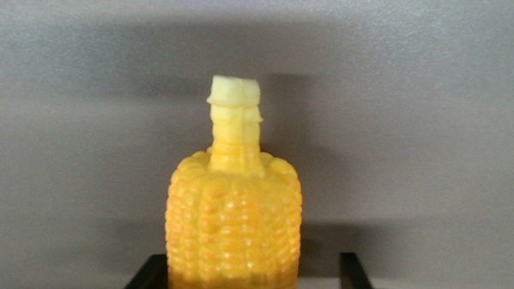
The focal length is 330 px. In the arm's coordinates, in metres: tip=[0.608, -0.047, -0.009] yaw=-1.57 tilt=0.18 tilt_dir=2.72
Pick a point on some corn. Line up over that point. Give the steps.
Corn: pixel (233, 216)
Spot straight below the gripper: (254, 261)
Gap right in the image ≈ -0.001 m
Gap up in the image ≈ 0.048 m
Image right, in the arm's axes = (cos(yaw), sin(yaw)) = (cos(-1.57), sin(-1.57)) = (0.001, -1.000)
Image up, in the arm's axes = (-sin(yaw), cos(yaw)) = (1.000, 0.001)
Move = gap right * image right + gap up * image up = -0.001 * (0.001, -1.000) + 0.048 * (1.000, 0.001) = (0.048, 0.001) m
Target = tip + move = (0.608, -0.047) + (0.048, 0.001) = (0.656, -0.046) m
Length of the move = sqrt(0.048^2 + 0.001^2) = 0.048 m
Already lined up (within 0.02 m)? 0.048 >= 0.02, so no
